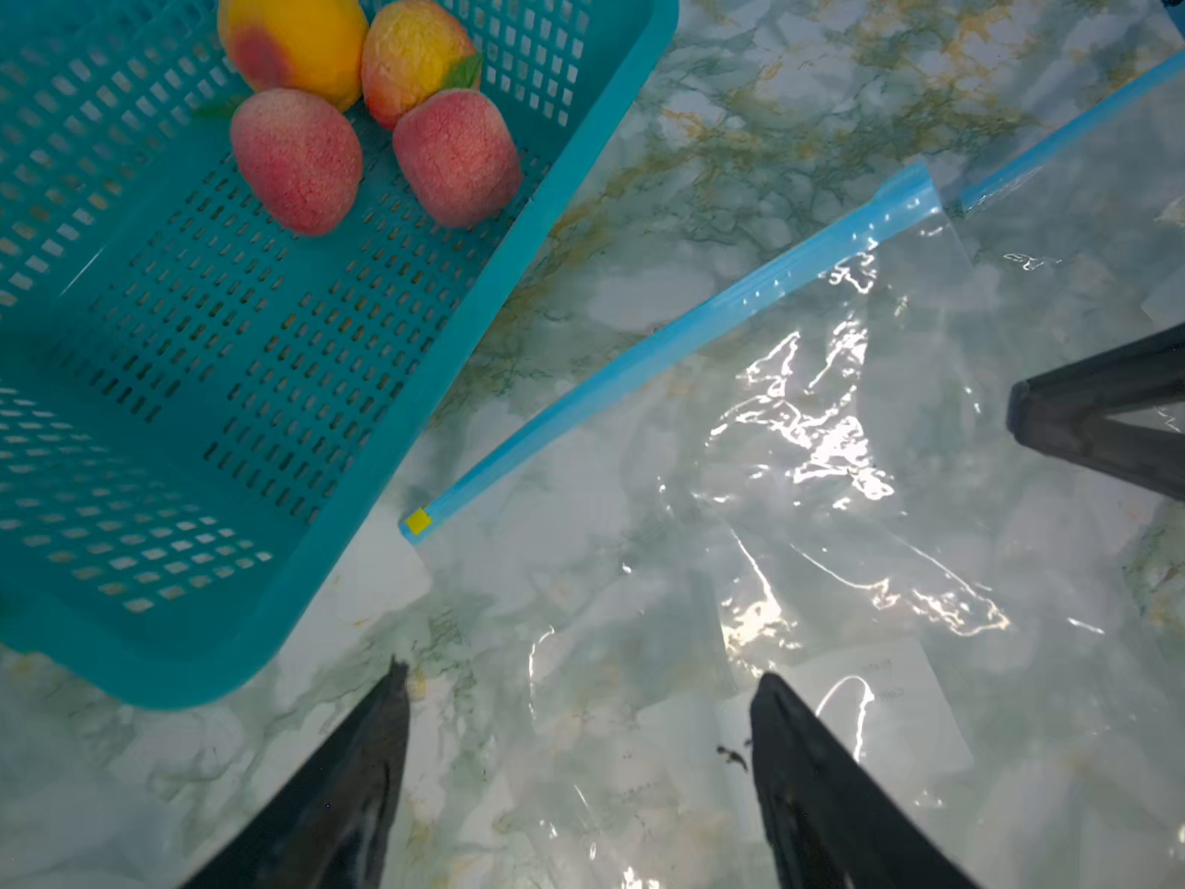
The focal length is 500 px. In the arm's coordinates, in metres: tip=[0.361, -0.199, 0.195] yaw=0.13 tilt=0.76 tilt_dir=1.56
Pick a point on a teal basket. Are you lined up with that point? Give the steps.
Teal basket: at (141, 387)
Spot straight below the gripper: (525, 616)
Offset right in the picture ≈ -0.215 m
Offset up in the picture ≈ 0.113 m
Picture right, in the arm's axes = (cos(yaw), sin(yaw)) = (cos(0.13), sin(0.13)) = (0.992, 0.130)
Picture up, in the arm's axes = (-sin(yaw), cos(yaw)) = (-0.130, 0.992)
Move = offset right * picture right + offset up * picture up = -0.215 * (0.992, 0.130) + 0.113 * (-0.130, 0.992) = (-0.228, 0.084) m
Target = tip + move = (0.361, -0.199) + (-0.228, 0.084) = (0.133, -0.115) m
Distance to move = sqrt((-0.228)^2 + 0.084^2) = 0.243 m
Lined up (within 0.02 m)? 0.243 >= 0.02, so no
